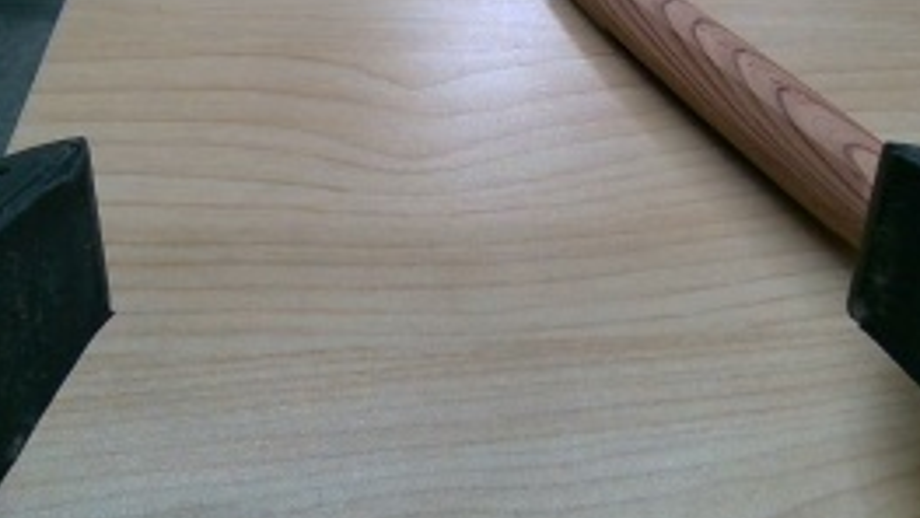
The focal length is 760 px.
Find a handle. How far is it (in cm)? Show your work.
Pixel: (799, 138)
Edge pixels: (698, 113), (752, 49)
Size in pixels = √((752 − 698)² + (113 − 49)²) = 84 px
True size ≈ 1.9 cm
Distance = focal length × true size ÷ size in pixels = 760 × 1.9 ÷ 84 = 17.2 cm
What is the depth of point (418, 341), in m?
0.14
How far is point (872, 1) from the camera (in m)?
0.23
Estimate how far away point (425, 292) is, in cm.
14.5
